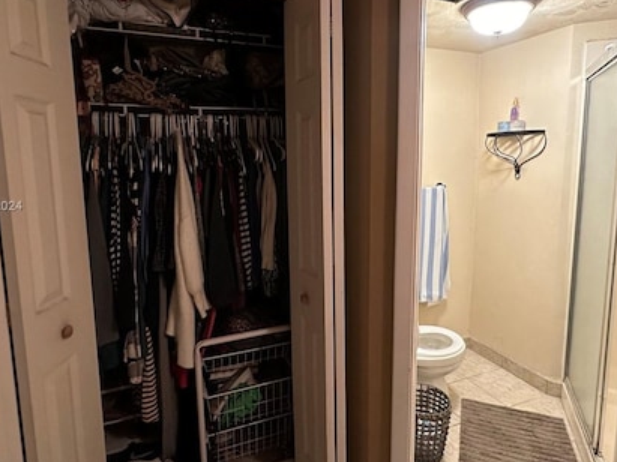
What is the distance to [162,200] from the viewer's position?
5.03ft

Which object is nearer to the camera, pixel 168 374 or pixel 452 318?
pixel 168 374

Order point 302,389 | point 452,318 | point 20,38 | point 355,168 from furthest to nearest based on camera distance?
point 452,318, point 302,389, point 355,168, point 20,38

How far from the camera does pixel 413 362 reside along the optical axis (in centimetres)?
134

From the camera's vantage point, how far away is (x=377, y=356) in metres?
1.39

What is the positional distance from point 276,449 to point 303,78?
5.85 ft

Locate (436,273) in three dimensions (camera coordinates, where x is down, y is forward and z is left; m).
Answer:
(0.28, 2.66, -0.88)

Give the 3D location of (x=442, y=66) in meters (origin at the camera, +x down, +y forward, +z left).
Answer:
(-1.12, 2.53, -0.91)

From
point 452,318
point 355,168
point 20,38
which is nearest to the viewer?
point 20,38

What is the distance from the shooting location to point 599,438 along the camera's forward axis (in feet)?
6.00

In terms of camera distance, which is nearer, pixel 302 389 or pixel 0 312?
pixel 0 312

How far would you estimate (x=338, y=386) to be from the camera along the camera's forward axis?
1462 millimetres

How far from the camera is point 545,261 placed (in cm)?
236

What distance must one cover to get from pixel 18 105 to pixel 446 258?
2433mm

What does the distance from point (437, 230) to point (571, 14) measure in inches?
55.1

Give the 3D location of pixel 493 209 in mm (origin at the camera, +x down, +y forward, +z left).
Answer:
(-161, 2662, -1286)

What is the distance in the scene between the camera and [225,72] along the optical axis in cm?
172

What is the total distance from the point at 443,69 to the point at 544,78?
1.98 feet

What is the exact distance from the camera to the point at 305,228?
147cm

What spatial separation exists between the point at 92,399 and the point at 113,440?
65cm

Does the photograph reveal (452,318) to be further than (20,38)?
Yes

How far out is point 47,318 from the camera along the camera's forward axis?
1134mm

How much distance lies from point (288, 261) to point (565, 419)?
1878 millimetres
